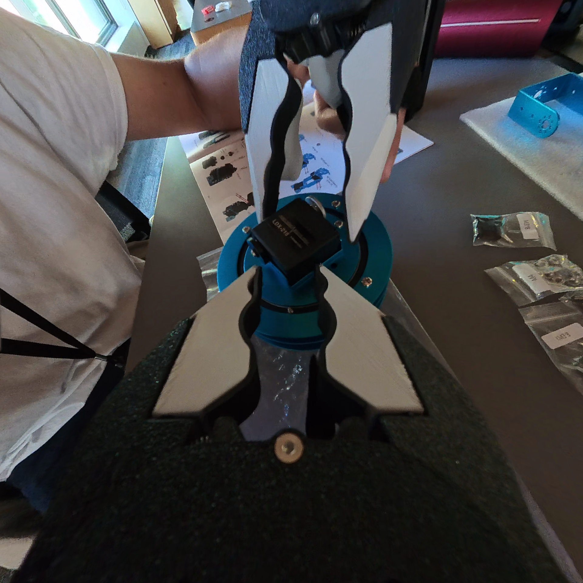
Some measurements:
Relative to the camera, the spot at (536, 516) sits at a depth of 5.4 inches.
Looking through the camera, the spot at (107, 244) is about 14.5 inches away.
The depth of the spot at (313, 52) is 5.7 inches.
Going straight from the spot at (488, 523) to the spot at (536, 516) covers 6.5 inches.
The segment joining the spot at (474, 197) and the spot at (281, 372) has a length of 10.2 inches.
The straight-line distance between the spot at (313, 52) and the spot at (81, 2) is 174.6 inches.
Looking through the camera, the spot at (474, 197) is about 9.9 inches away.
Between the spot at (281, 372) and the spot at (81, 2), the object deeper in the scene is the spot at (81, 2).
